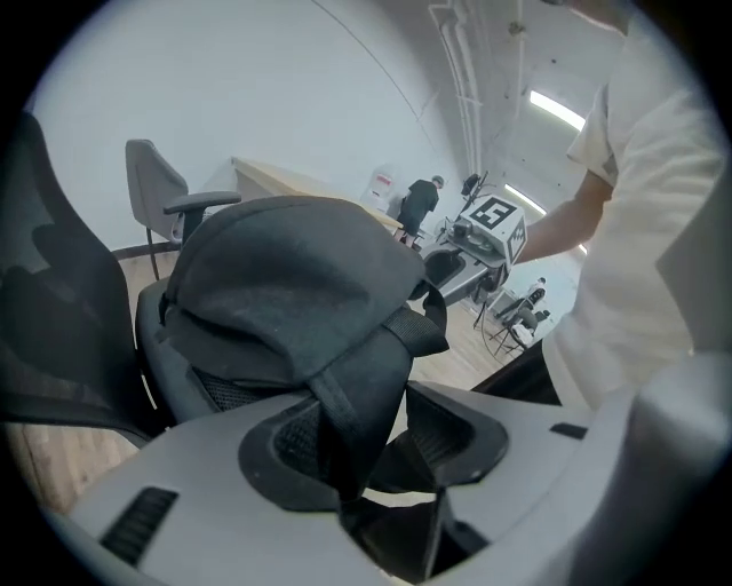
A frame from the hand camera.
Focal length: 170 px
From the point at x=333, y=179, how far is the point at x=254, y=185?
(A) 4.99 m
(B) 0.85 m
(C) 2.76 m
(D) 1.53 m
B

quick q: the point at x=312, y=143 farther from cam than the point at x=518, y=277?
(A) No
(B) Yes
A

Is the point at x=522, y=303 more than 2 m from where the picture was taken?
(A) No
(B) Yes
B

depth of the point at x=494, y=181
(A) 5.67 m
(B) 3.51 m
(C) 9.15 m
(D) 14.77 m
B

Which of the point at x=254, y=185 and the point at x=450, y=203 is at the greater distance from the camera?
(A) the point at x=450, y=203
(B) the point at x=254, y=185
A

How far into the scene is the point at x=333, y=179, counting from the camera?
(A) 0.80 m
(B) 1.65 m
B

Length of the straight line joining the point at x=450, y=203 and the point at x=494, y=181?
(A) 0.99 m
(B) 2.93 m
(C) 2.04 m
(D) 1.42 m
D

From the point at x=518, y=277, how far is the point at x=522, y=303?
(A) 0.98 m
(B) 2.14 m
A

